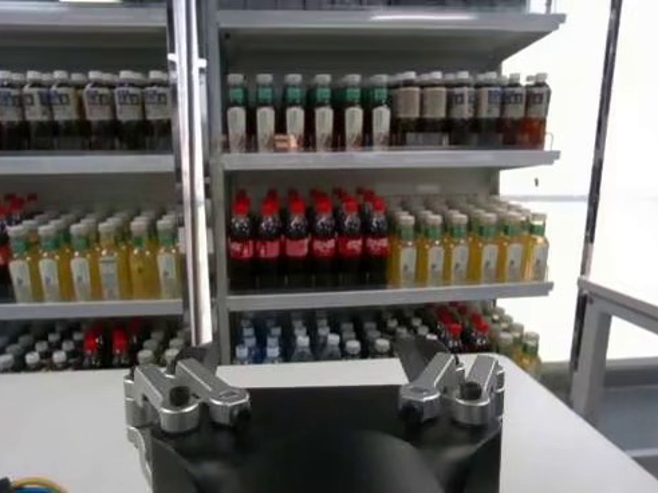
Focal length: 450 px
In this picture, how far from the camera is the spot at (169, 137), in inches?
43 inches

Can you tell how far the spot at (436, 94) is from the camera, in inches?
45 inches

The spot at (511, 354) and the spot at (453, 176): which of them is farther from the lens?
The spot at (453, 176)

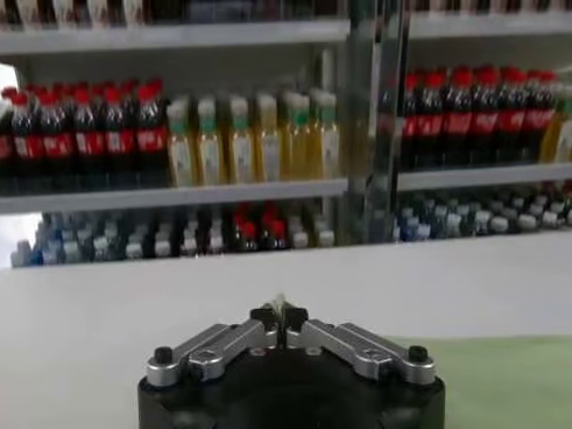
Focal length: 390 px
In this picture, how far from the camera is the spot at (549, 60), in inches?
53 inches

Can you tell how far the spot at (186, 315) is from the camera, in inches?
13 inches

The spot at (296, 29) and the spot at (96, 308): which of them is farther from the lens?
The spot at (296, 29)

